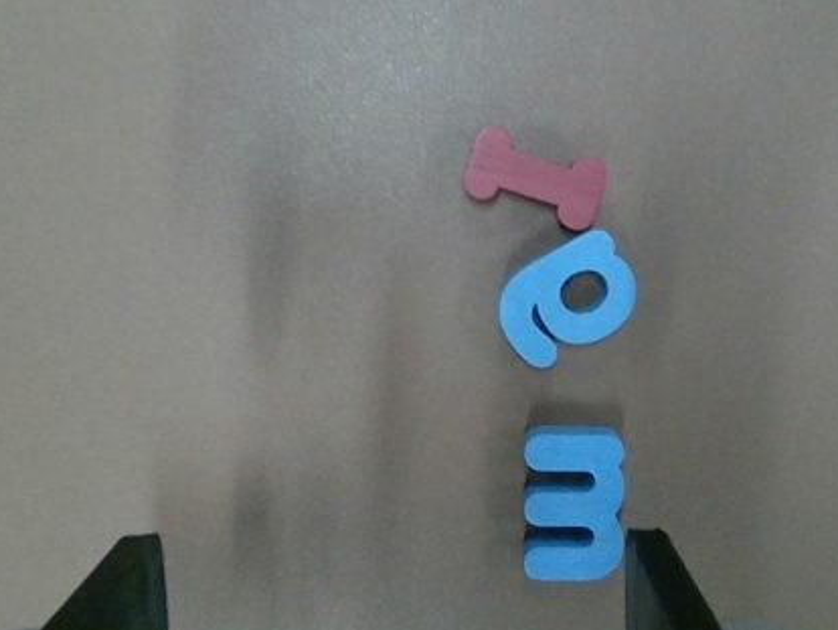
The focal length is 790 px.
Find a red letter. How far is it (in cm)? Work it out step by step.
Location: (535, 177)
Endpoints: (468, 158), (599, 200)
Apparent span = √((599 − 468)² + (200 − 158)²) = 138 px
Real span ≈ 3.2 cm
Depth = focal length × real span ÷ apparent span = 790 × 3.2 ÷ 138 = 18.3 cm
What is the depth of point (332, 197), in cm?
19.3
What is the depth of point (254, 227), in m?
0.194
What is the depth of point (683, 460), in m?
0.195
